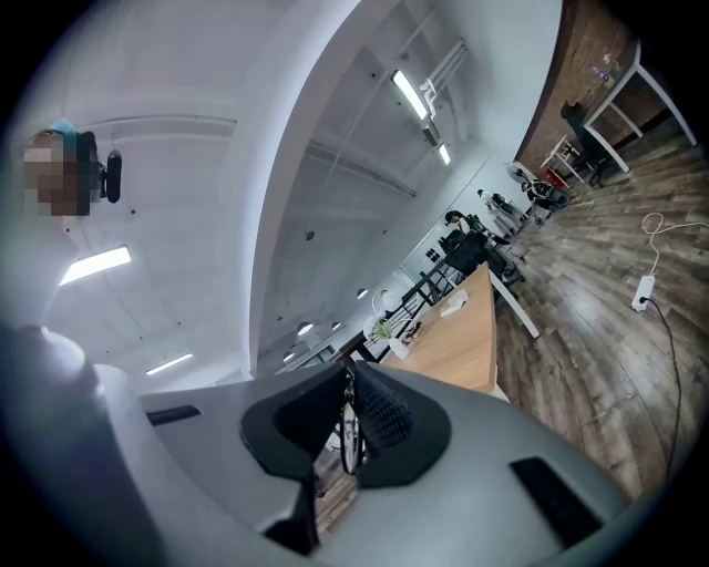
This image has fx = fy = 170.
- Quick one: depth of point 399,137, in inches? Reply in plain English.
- The camera sees point 399,137 at a depth of 120.4 inches.
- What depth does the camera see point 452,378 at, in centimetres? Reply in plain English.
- The distance between the lens and point 452,378 is 35.4 centimetres.
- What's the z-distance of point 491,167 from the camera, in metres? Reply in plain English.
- Looking through the camera, point 491,167 is about 3.769 metres away.
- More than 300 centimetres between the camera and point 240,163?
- no
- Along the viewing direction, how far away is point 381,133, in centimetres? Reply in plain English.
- The range from the camera to point 381,133 is 272.3 centimetres.
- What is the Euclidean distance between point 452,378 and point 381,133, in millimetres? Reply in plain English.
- The straight-line distance between point 452,378 and point 381,133 is 3957 millimetres.
